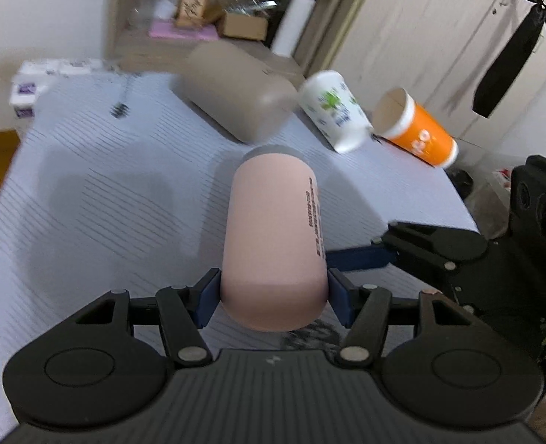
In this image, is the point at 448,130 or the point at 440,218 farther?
the point at 448,130

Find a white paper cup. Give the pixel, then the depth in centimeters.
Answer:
(335,111), 28.3 centimeters

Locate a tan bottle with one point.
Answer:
[239,88]

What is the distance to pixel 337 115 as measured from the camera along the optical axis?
0.28m

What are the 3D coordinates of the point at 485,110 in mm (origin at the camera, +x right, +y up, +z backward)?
(660, 336, -613)

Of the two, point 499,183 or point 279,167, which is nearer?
point 279,167

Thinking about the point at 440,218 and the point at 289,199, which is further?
the point at 440,218

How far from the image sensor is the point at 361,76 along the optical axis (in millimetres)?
602

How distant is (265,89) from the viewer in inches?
8.59

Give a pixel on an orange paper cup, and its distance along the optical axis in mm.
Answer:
(416, 133), 336 mm

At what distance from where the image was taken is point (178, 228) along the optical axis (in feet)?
0.64

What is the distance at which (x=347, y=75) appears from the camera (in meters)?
0.60

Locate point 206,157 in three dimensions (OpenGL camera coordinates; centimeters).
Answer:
(-6.1, 5.9, -24.4)

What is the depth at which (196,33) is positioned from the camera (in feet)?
1.80

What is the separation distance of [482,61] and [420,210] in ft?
2.40

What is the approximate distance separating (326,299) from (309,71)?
651 mm

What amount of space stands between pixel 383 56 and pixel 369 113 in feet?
0.97

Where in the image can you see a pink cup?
(274,236)

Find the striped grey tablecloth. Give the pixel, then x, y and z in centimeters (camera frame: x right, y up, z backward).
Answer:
[102, 203], at (-13.1, 1.3, -18.2)

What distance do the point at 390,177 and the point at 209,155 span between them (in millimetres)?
227

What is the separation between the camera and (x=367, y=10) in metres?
0.44

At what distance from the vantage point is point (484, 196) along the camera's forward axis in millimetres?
876
